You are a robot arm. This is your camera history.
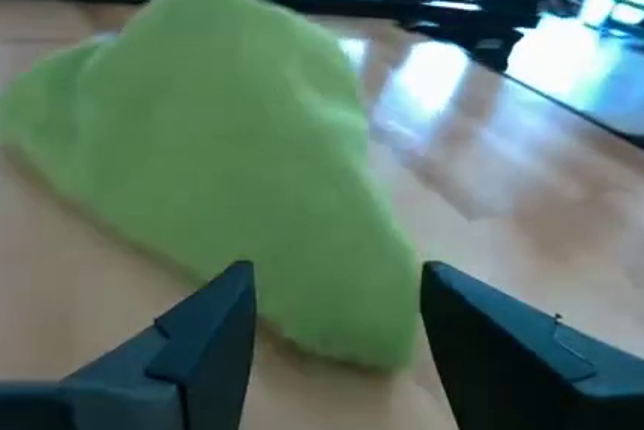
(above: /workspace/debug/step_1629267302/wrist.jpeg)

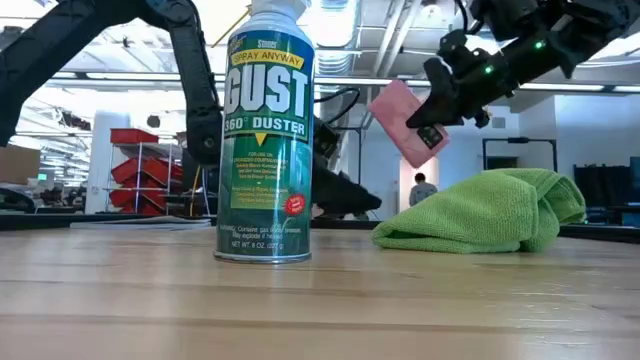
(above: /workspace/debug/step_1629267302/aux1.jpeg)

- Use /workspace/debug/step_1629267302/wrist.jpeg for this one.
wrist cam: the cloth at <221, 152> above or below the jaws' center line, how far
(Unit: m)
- Up: 0.017m
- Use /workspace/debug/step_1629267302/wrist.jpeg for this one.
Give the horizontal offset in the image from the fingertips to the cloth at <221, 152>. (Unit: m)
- Left: 0.036m
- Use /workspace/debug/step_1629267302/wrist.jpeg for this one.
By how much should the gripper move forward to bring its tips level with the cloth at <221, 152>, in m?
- 0.058m
